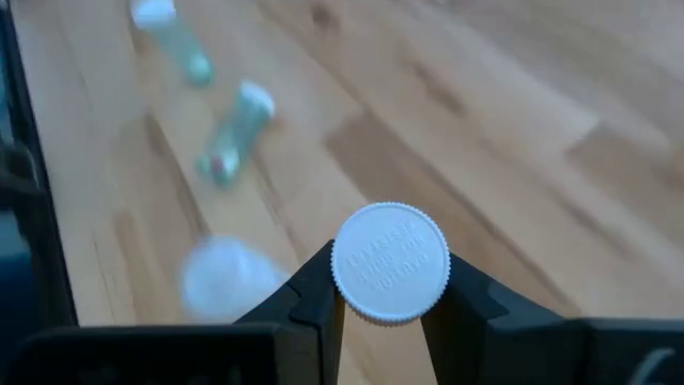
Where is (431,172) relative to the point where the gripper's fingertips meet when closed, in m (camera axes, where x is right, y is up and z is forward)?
(0.037, 0.030, 0.091)

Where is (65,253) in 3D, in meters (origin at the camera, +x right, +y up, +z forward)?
(-0.189, -0.041, 0.229)

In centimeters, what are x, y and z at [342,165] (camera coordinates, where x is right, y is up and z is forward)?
(-0.4, 1.7, 21.4)

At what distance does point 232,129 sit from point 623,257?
0.23 meters

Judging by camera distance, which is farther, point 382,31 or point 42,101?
point 42,101

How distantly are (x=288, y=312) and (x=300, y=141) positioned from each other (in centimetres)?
17.6

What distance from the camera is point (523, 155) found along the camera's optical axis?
193 millimetres

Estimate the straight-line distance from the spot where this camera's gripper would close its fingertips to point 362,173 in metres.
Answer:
0.10

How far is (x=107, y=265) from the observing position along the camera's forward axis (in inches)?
8.58

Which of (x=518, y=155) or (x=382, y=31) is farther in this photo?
(x=382, y=31)

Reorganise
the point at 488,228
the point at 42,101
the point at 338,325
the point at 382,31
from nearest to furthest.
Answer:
the point at 338,325, the point at 488,228, the point at 382,31, the point at 42,101

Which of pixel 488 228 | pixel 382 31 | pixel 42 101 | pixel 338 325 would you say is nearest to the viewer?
pixel 338 325

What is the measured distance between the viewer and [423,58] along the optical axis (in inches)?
9.30

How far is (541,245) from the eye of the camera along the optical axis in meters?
0.17

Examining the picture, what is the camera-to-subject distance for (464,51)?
0.759ft

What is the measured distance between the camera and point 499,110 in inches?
8.18

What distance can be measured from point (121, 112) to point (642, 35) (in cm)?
37.2

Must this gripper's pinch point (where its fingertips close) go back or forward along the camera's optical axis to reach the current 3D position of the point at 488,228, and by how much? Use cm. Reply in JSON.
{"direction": "forward", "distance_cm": 7.1}

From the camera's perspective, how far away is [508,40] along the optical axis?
228 mm

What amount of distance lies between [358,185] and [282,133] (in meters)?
0.07

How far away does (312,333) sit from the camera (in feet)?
0.18

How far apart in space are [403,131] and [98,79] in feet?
0.91

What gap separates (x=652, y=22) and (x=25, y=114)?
19.04 inches

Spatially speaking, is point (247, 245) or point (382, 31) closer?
point (247, 245)

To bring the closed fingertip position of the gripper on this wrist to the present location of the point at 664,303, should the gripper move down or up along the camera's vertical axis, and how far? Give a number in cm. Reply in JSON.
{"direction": "down", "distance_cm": 3.0}

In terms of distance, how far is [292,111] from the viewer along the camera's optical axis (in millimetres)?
239

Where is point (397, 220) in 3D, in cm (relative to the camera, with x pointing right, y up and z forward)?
(1.1, -0.6, 8.0)
